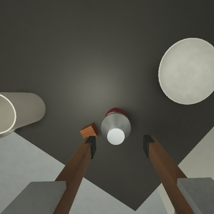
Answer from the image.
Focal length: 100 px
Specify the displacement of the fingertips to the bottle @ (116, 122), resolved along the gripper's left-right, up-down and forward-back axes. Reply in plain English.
0.006 m left, 0.018 m up and 0.040 m forward in the gripper frame.
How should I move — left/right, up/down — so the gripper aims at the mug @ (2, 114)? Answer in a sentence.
Shift it 0.304 m left and 0.020 m up.
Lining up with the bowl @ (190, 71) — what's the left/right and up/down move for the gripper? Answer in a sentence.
Correction is 0.211 m right and 0.137 m up.
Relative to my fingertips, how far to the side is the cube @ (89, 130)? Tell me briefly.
Probably 0.080 m left.
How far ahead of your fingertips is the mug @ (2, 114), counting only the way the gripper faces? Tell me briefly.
0.116 m ahead.
